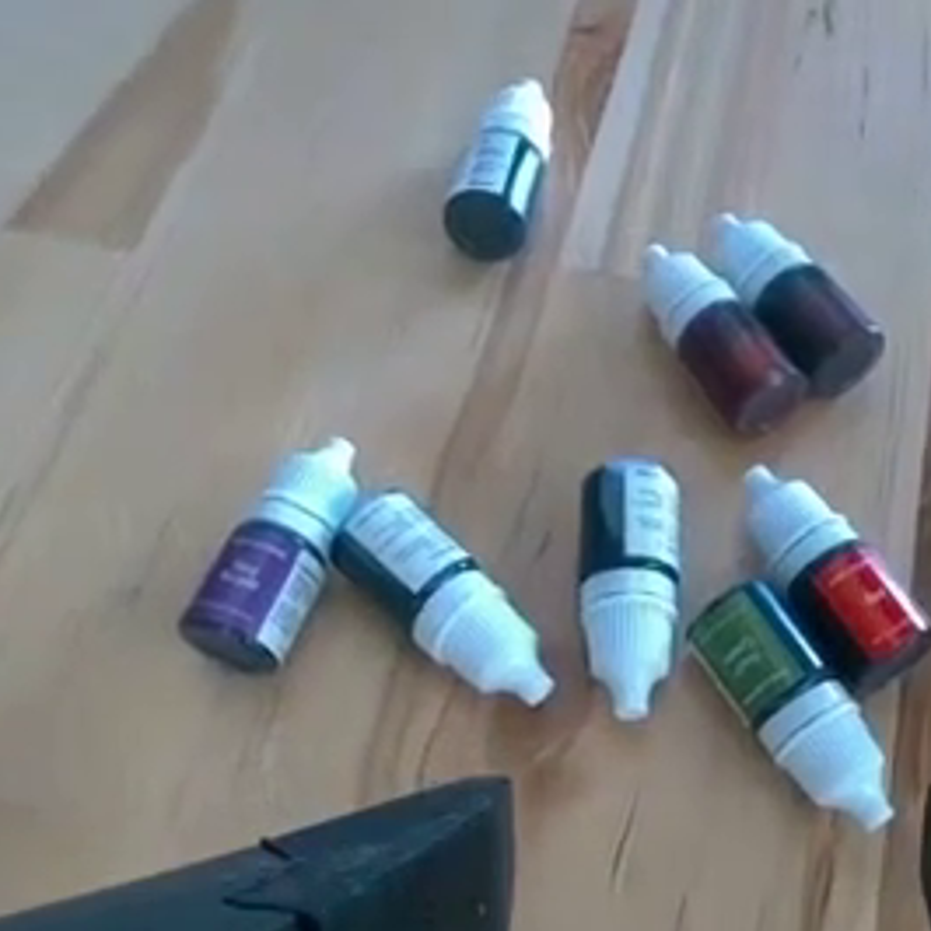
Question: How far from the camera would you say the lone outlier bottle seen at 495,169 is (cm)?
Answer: It's about 24.8 cm away.

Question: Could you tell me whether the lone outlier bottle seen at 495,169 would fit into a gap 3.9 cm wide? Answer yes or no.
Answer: yes

